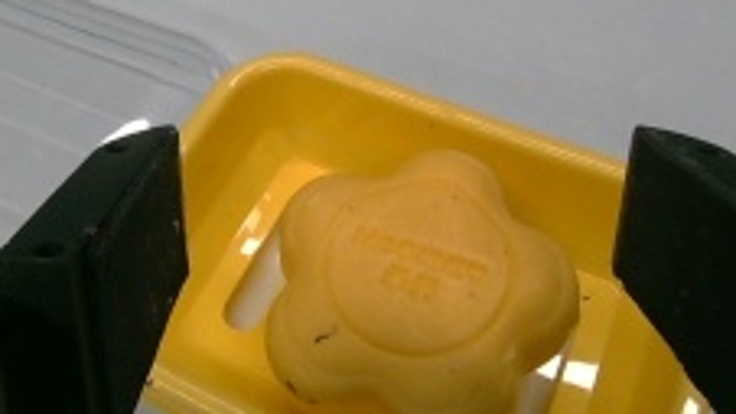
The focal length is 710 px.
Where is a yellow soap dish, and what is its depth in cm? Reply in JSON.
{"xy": [369, 92], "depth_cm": 17.9}
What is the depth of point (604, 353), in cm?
16.6
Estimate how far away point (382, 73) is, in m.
0.229
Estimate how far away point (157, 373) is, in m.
0.141
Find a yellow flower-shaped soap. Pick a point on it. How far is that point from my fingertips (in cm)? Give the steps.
Where the fingertips would meet: pixel (396, 190), depth ~ 11.2 cm
Yellow flower-shaped soap: pixel (418, 288), depth ~ 13.7 cm
Ahead = object depth - fingertip depth = 13.7 - 11.2 = 2.5 cm
Right of the fingertips ~ 0.6 cm
Down from the fingertips ~ 2.0 cm
Distance = sqrt(ahead**2 + right**2 + down**2) = sqrt(2.5**2 + 0.6**2 + 2.0**2) = 3.3 cm
